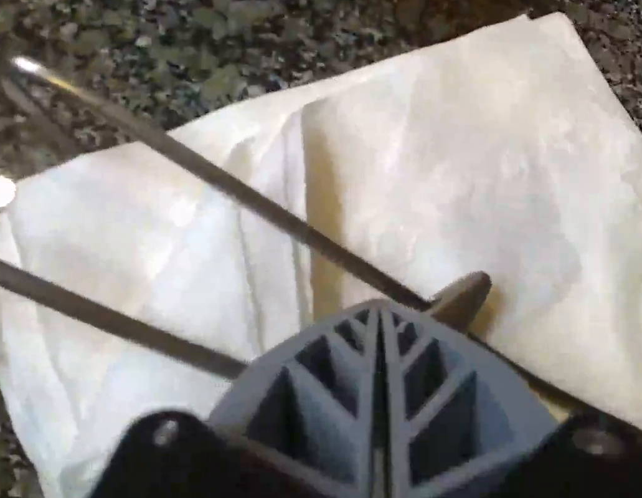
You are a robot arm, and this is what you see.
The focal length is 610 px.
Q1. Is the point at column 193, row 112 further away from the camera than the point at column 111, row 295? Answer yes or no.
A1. Yes

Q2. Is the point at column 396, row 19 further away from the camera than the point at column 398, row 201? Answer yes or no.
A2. Yes

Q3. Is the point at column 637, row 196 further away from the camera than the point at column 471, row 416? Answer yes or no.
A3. Yes

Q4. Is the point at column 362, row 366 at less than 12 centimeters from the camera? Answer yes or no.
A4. Yes

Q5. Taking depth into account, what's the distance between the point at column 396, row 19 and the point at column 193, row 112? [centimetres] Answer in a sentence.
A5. The distance of the point at column 396, row 19 from the point at column 193, row 112 is about 9.1 centimeters.

